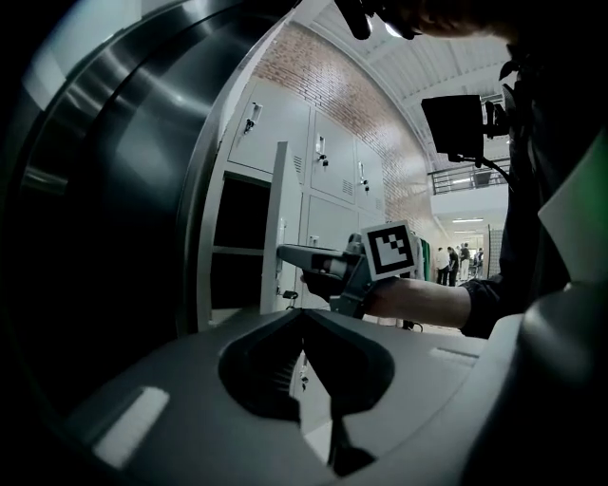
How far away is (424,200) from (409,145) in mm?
1490

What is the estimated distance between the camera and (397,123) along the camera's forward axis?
97.68 inches

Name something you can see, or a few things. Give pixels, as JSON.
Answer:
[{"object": "curved steel column", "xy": [142, 171]}]

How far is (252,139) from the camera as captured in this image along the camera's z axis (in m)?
0.381

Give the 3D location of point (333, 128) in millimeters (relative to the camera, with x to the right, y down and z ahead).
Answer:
(144, -560, 592)

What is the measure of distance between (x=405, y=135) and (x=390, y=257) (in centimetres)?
446.4

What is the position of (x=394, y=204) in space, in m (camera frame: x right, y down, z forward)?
(1.314, -0.545, 1.861)

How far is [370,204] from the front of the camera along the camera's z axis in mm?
729

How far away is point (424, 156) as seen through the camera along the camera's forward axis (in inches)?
152.53

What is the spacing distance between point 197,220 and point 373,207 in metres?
0.800

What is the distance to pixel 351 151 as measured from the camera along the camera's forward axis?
65.9 centimetres

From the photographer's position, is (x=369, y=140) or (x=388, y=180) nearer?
(x=369, y=140)

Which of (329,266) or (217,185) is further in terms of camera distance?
(217,185)

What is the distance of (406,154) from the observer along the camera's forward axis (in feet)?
8.103

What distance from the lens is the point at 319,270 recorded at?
0.195 meters

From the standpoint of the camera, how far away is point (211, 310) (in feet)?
1.095

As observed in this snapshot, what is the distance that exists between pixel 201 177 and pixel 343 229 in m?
0.530

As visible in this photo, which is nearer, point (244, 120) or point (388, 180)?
point (244, 120)
